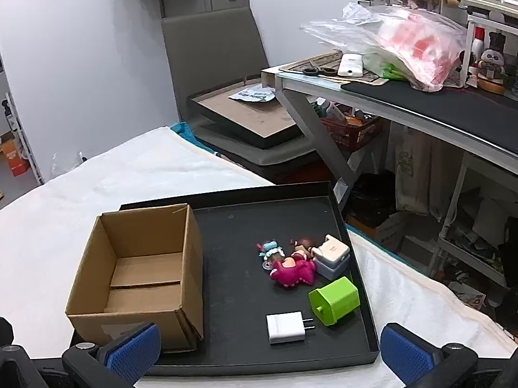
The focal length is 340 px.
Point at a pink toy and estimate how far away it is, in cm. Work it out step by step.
Location: (294, 269)
Edges: (270, 272), (315, 267)
Span in the image = √((315 − 270)² + (272 − 267)²) = 45 px
Physical span ≈ 6.6 cm
Distance = focal length × physical span / span in the image = 340 × 6.6 / 45 = 49.9 cm
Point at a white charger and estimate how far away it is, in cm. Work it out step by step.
Location: (286, 328)
Edges: (267, 330), (305, 325)
Span in the image = √((305 − 267)² + (330 − 325)²) = 38 px
Physical span ≈ 4.9 cm
Distance = focal length × physical span / span in the image = 340 × 4.9 / 38 = 43.8 cm
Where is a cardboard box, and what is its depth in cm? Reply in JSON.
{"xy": [140, 269], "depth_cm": 52.3}
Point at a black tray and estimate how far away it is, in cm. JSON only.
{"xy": [235, 219], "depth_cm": 60.9}
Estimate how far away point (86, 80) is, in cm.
145.5
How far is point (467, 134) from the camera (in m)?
0.368
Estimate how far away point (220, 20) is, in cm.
100.8
